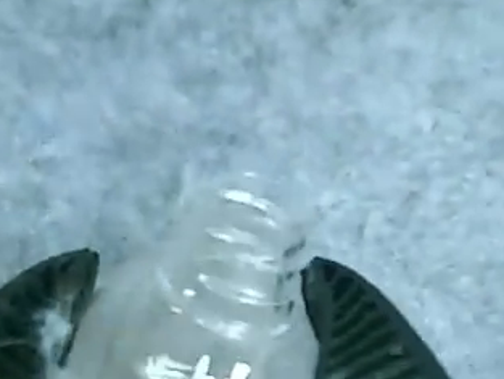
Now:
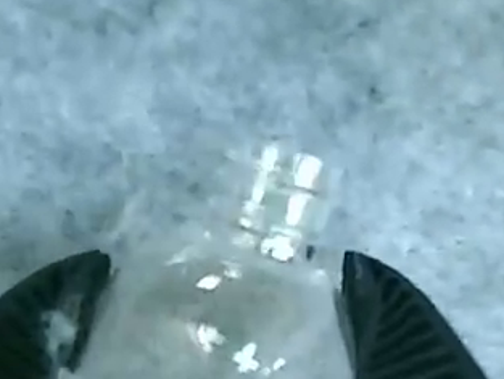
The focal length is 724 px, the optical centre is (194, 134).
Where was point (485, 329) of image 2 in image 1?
out of view
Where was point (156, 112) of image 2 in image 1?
[182, 84]
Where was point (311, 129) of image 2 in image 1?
[311, 52]
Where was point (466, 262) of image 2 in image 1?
[487, 118]
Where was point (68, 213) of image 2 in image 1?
[143, 197]
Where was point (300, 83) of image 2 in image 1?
[286, 17]
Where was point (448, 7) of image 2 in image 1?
out of view
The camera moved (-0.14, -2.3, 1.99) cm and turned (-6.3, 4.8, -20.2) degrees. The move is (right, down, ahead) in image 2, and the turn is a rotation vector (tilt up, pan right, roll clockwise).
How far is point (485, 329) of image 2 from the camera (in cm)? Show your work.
Same point in image 1: out of view, so can't triangulate
Depth ≈ 13.3 cm
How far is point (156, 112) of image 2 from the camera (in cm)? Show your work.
Same point in image 1: (182, 84)
Lens distortion: small
Without the rotation = (182, 84) rotated by (6.3, -4.8, 20.2) degrees = (154, -7)
Disparity in y = -7 - 112 = -119 px
Pixels from centre = -7 - 134 = -141 px
Depth = (focal length · move down - pixels from centre · move ahead) / disparity = (724 · (-2.3) - (-141) · 1.99) / (-119) = (-1665.2 - (-280.59)) / (-119) = -1384.61 / (-119) = 11.6 cm
